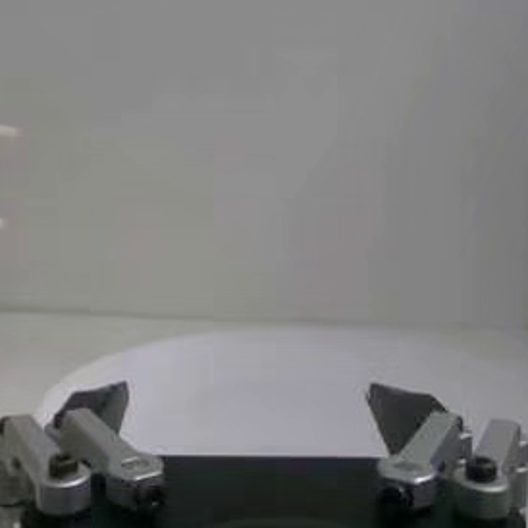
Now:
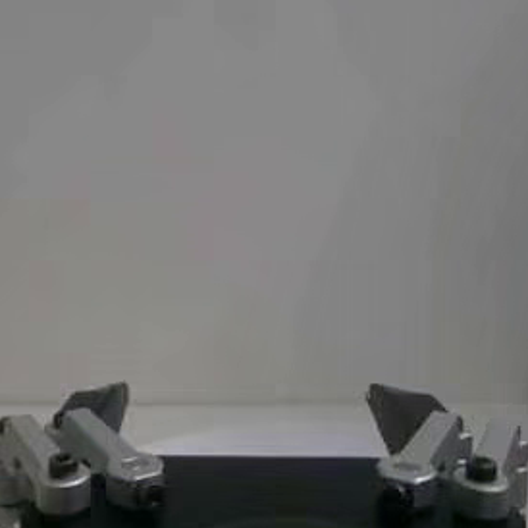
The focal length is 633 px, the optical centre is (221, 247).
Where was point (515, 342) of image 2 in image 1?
[523, 274]
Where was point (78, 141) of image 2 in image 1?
[109, 66]
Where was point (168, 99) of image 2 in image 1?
[196, 26]
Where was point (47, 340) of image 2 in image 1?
[77, 254]
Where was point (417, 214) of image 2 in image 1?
[434, 147]
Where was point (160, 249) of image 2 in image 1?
[185, 172]
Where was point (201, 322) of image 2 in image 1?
[221, 243]
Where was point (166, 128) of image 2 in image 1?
[194, 55]
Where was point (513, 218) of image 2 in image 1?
out of view
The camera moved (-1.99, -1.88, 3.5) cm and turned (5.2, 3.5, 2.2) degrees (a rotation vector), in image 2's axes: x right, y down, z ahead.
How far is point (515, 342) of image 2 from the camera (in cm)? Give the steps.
Match in image 1: (523, 274)
Lens distortion: small
Without the rotation = (523, 274) rotated by (-5.2, -3.5, -2.2) degrees = (481, 320)
Disparity in x = 481 - 515 = -34 px
Pixels from centre = 481 - 221 = 260 px
Depth = (focal length · move right - pixels from centre · move ahead) / disparity = (633 · (-1.99) - 260 · 3.5) / (-34) = (-1259.67 - 910) / (-34) = -2169.67 / (-34) = 63.8 cm
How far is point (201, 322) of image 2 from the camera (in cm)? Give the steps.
Match in image 1: (221, 243)
Lens distortion: small
Without the rotation = (221, 243) rotated by (-5.2, -3.5, -2.2) degrees = (183, 301)
Disparity in y = 301 - 322 = -21 px
Pixels from centre = 301 - 247 = 54 px
Depth = (focal length · move down - pixels from centre · move ahead) / disparity = (633 · (-1.88) - 54 · 3.5) / (-21) = (-1190.04 - 189) / (-21) = -1379.04 / (-21) = 65.7 cm
